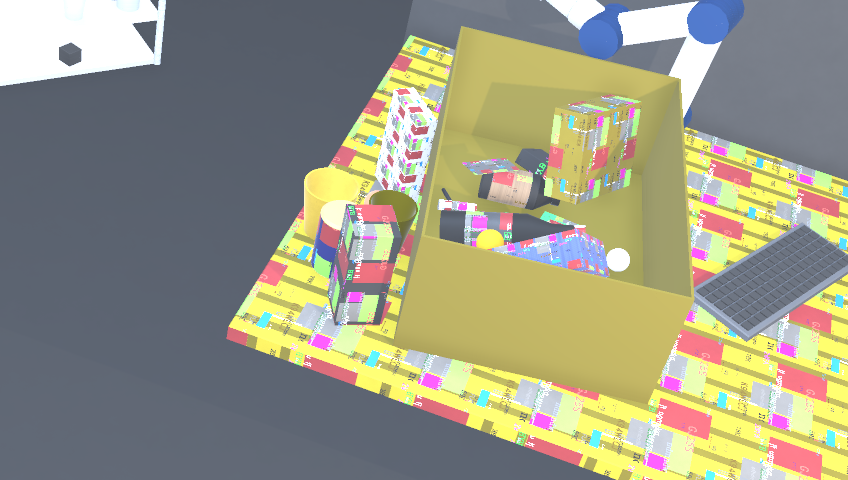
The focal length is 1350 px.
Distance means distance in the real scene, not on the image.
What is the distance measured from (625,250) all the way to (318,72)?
6.533 feet

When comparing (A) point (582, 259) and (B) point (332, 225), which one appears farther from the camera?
(B) point (332, 225)

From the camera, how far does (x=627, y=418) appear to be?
2026 millimetres

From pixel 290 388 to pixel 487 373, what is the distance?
1155mm

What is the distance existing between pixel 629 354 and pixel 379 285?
38.5 cm

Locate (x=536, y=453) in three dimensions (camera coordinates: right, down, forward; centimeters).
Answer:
(26.0, 49.3, 311.2)

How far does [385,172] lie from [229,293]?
1.10 metres

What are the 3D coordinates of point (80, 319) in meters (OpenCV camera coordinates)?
(-0.801, 0.185, 3.143)

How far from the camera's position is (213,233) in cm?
346.7

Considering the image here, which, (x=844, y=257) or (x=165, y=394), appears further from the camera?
(x=165, y=394)

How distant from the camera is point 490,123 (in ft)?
8.15

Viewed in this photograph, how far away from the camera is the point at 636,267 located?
230.4 centimetres

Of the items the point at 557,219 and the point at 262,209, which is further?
the point at 262,209

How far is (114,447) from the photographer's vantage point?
287.9cm

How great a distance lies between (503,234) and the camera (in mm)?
2135

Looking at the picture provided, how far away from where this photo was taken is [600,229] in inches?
93.12

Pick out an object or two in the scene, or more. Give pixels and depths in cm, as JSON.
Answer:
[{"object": "card", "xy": [490, 166], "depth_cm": 232.5}, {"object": "cup", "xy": [325, 191], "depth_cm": 220.9}]

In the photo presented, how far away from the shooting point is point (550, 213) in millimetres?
2333
